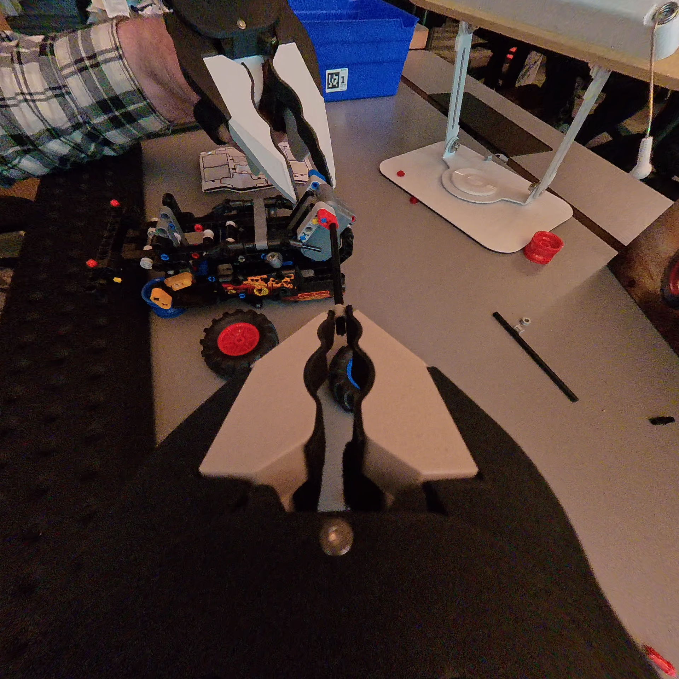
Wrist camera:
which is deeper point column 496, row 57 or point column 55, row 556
point column 496, row 57
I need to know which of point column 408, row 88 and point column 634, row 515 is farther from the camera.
point column 408, row 88
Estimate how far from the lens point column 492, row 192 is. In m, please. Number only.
0.366
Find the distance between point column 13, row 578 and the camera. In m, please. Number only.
0.136
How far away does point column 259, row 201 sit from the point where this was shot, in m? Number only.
0.219
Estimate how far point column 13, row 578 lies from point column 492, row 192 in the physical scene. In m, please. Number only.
0.518
